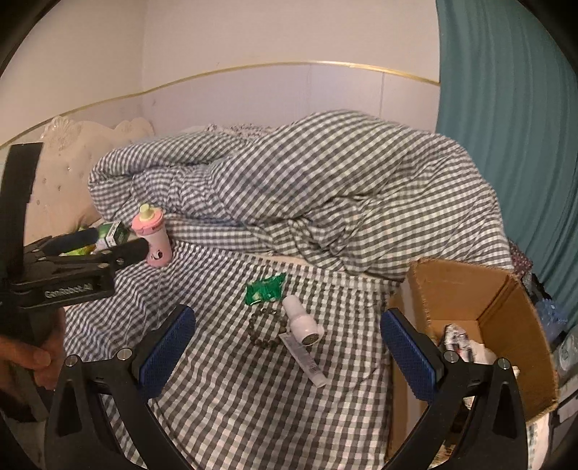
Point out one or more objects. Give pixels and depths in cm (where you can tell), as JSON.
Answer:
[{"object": "crumpled checked duvet", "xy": [307, 187], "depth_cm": 42.6}, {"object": "pink bottle", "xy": [154, 236], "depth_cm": 45.8}, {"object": "small white tube", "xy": [303, 355], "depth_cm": 31.8}, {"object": "green foil packet", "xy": [264, 289], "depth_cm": 41.3}, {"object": "dark bead bracelet", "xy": [266, 327]}, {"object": "white bottle", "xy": [301, 321], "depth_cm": 34.2}]

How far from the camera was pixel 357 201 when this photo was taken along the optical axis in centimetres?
42.9

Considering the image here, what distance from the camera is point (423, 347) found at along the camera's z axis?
0.245 feet

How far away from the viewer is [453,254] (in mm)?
378

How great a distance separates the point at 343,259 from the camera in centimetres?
48.1

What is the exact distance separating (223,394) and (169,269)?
347 mm

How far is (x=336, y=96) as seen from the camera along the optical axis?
3.228 ft

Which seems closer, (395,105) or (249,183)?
(249,183)

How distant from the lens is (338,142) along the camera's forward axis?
0.389m

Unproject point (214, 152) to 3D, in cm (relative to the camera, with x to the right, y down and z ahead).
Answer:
(-21.6, -26.3, 58.8)

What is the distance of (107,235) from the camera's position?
48.8 centimetres

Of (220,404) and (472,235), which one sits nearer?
(220,404)

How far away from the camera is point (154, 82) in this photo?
1128 mm

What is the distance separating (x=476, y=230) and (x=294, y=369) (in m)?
0.460

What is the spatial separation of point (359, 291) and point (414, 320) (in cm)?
19.7

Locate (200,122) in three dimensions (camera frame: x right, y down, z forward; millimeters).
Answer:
(-588, -801, 1250)

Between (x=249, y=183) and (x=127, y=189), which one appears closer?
(x=249, y=183)

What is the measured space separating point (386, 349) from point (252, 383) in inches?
8.84
